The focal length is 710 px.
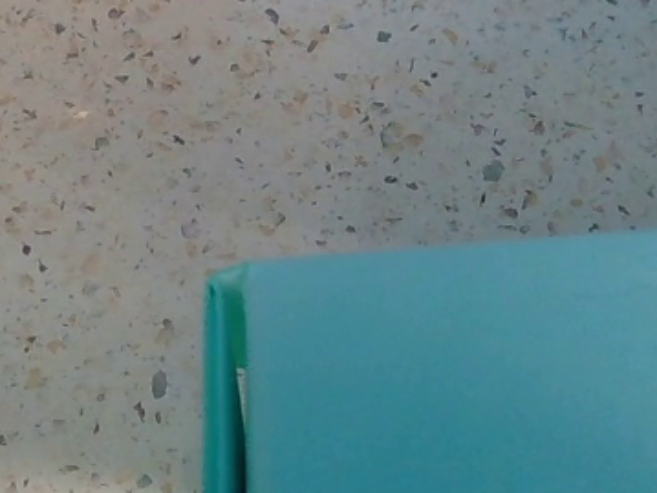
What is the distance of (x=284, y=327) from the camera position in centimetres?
5.8

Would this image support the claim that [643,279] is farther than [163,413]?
No

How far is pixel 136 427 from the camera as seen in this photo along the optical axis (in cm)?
14.4

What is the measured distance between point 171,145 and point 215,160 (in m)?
0.010

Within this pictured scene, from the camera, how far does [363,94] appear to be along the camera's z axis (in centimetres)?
16.2

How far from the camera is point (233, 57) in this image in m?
0.162

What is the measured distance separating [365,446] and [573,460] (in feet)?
0.049

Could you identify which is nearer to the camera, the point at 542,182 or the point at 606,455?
the point at 606,455

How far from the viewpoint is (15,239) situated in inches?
5.88

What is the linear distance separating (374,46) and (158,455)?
10.1cm

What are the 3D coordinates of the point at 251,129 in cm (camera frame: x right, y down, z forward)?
(-1.7, -2.6, 15.9)

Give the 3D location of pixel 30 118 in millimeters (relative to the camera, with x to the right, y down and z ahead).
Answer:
(-67, -29, 155)

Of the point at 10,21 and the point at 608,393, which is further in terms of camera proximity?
the point at 10,21

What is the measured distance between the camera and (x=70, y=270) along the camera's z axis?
0.489 feet

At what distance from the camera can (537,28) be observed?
168 mm

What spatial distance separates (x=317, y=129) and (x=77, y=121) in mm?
54

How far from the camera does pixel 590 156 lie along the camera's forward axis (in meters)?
0.163

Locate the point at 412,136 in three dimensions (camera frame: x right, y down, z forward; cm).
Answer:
(1.8, -2.4, 16.1)

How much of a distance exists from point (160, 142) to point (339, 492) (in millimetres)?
120

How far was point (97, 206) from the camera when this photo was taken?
0.152m

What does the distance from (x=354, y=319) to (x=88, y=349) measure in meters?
0.103
